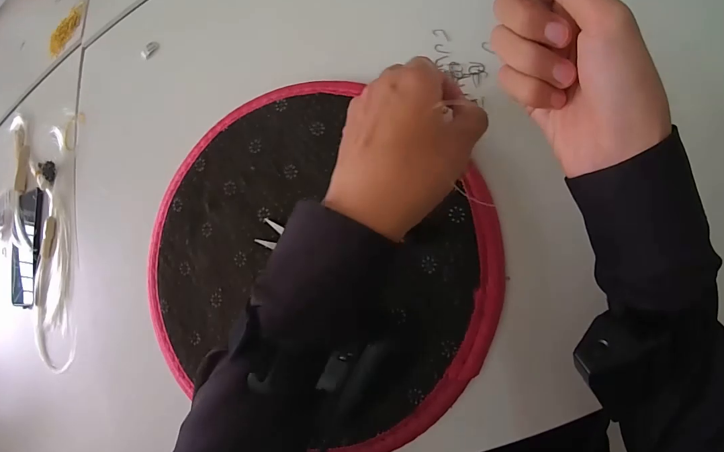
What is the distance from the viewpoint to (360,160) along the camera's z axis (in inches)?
8.26

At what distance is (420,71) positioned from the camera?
0.224m

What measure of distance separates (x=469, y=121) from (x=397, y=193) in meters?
0.075

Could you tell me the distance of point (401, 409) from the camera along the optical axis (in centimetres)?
26.5

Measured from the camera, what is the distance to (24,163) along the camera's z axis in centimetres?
45.9

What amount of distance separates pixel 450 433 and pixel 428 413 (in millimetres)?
26

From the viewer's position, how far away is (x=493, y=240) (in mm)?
271

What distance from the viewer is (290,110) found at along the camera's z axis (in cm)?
32.9

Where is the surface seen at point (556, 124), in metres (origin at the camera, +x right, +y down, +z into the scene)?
(0.098, -0.050, 0.185)

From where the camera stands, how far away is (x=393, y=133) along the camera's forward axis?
0.209 metres

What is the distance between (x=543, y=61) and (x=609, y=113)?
4.3cm

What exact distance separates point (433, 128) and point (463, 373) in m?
0.160

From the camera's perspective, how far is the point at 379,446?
26.1 cm

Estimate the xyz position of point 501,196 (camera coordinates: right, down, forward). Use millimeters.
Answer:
(98, -20, 277)

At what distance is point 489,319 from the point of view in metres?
0.262

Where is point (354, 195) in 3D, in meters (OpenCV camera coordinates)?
(-0.003, -0.015, 0.201)

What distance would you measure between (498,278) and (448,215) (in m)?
0.055
